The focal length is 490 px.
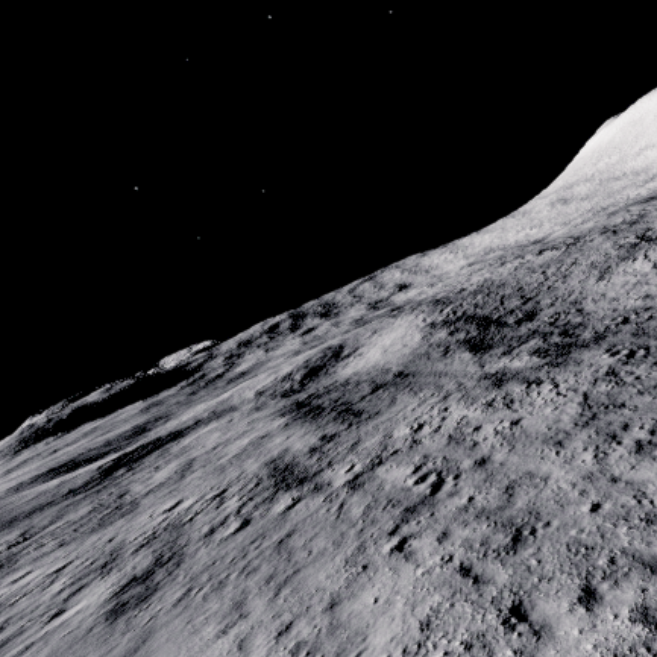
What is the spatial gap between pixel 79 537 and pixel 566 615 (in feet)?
86.7

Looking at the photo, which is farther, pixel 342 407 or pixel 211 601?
pixel 342 407

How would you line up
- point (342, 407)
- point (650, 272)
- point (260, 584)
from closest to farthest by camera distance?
point (260, 584) → point (342, 407) → point (650, 272)

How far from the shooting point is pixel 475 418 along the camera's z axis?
19382mm

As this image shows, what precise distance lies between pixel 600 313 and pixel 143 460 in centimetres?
3902

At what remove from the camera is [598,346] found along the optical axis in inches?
918

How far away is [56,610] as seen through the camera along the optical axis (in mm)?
16435

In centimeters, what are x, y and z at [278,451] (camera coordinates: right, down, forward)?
(-287, 711, 2689)

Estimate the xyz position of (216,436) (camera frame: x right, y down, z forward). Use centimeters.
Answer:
(-939, 917, 3949)

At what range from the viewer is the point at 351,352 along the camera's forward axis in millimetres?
58367

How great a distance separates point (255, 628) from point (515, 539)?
5.91 m

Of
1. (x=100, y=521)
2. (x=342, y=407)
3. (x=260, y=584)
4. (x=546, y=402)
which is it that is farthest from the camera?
(x=342, y=407)

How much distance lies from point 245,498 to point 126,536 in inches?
262

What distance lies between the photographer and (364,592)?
9.78 metres

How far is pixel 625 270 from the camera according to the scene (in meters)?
41.2

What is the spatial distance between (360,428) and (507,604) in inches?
687

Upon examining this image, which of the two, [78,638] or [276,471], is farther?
[276,471]

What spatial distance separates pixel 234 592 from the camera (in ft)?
40.6

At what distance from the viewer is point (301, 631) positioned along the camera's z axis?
9.22 meters

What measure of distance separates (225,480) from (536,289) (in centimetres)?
3583

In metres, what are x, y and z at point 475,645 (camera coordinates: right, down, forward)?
(2.22, 4.82, 6.96)

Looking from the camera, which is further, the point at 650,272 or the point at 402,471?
the point at 650,272

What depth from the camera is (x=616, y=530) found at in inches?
338
